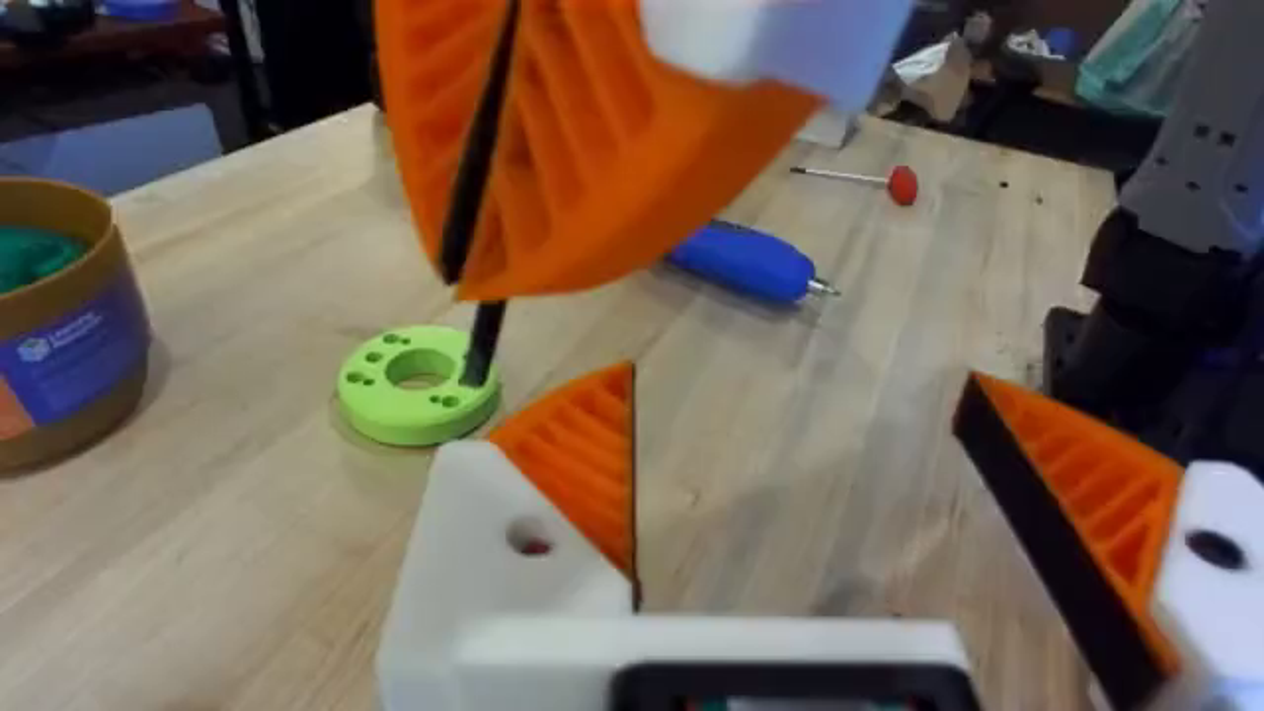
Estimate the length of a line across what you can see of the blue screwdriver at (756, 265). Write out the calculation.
Physical span ≈ 4.7 cm
Edge pixels: (746, 295), (767, 233)
Span in pixels = √((767 − 746)² + (295 − 233)²) = 65 px
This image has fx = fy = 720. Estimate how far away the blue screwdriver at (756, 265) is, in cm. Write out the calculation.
Distance from the camera = focal length × physical span / span in pixels = 720 × 4.7 / 65 = 52.1 cm
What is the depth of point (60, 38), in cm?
116.2
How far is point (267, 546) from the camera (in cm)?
33.0
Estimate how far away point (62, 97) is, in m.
2.375
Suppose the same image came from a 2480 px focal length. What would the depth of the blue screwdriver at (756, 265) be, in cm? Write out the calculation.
Distance from the camera = focal length × physical span / span in pixels = 2480 × 4.7 / 65 = 179.3 cm
